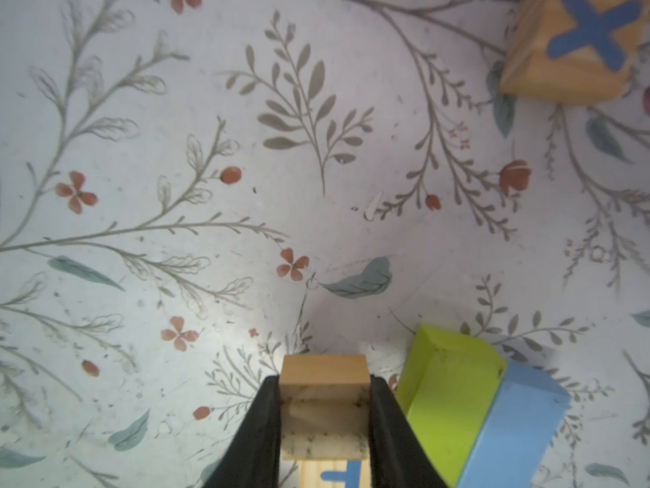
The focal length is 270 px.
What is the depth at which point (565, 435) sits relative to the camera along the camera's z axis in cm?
12.5

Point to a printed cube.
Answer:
(334, 473)

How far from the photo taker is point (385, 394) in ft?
0.277

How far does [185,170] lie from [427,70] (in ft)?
0.302

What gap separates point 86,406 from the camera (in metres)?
0.121

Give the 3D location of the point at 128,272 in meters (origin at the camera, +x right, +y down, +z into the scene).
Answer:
(-0.077, 0.010, 0.108)

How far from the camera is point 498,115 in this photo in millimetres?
95

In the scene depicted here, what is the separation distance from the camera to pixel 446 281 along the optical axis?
109 millimetres

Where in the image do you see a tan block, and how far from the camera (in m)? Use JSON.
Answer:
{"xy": [323, 369], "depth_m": 0.095}

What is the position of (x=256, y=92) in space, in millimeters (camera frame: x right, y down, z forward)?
(-24, -49, 94)

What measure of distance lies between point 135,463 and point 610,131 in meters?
0.234

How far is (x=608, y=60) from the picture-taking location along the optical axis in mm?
78

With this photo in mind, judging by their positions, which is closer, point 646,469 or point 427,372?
point 427,372

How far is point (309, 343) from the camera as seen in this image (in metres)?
0.115

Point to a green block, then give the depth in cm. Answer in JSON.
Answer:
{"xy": [445, 380], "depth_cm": 10.2}

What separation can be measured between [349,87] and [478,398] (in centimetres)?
11.7

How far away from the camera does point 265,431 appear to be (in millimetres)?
71

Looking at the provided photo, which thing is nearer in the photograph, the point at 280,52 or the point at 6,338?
the point at 280,52

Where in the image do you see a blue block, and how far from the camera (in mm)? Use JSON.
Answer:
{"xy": [516, 423], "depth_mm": 107}

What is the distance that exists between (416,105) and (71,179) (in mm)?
128

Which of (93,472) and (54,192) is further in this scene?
(93,472)
